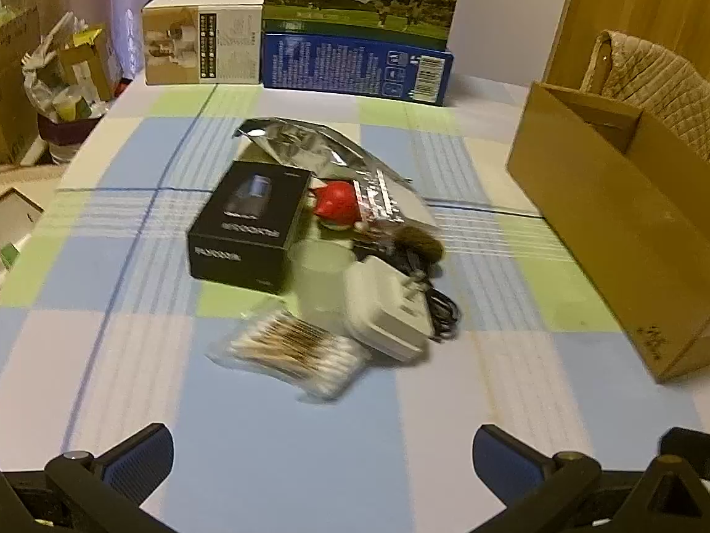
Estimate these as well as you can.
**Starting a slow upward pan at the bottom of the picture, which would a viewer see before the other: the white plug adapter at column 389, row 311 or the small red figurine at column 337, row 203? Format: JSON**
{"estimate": "the white plug adapter"}

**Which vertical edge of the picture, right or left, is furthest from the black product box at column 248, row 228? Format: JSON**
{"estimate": "right"}

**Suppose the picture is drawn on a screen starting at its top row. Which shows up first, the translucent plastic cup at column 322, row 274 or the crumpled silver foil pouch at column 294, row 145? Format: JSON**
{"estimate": "the crumpled silver foil pouch"}

